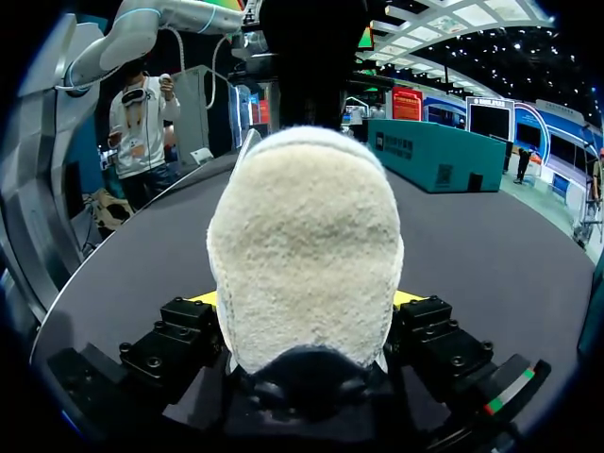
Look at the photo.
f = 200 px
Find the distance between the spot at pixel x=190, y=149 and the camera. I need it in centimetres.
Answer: About 411.7cm.
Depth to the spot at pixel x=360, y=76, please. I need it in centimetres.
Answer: About 13.3cm.
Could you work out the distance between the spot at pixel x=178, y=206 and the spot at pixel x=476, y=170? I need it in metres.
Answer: About 0.649m.
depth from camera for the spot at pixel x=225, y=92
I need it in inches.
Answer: About 167.0in.
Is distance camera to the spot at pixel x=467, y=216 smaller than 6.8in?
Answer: Nope.
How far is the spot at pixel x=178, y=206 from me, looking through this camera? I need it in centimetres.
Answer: About 34.3cm.
